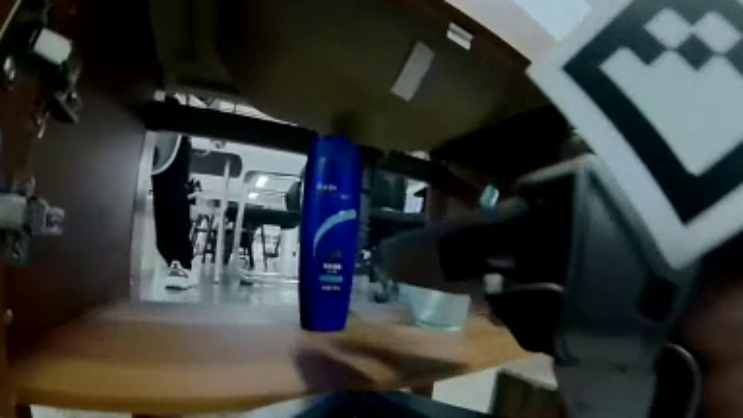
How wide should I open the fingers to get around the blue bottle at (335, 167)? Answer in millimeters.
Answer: To fit around the blue bottle at (335, 167), the fingers should spread 52 millimeters.
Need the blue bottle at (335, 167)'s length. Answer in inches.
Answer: The true length of the blue bottle at (335, 167), not its pixel size, is 7.3 inches.
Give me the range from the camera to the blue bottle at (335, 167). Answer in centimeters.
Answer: In camera coordinates, the blue bottle at (335, 167) has a depth of 26.5 centimeters.
